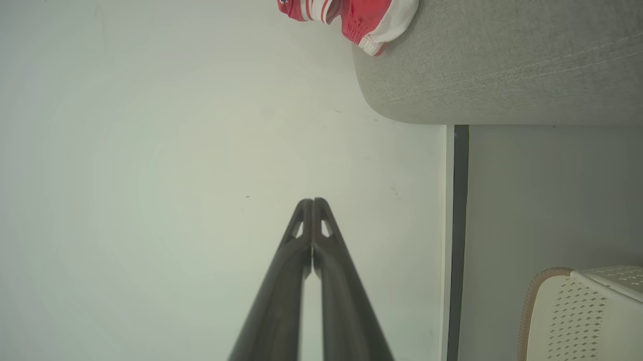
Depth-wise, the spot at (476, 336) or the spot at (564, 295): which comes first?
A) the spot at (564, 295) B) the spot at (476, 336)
A
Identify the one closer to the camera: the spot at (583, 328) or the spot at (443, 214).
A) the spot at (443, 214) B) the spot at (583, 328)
B
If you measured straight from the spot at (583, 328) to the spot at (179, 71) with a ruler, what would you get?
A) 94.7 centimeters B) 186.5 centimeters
A
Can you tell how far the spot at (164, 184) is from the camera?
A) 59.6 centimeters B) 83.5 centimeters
A
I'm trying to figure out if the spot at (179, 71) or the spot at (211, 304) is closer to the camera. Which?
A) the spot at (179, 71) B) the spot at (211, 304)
A
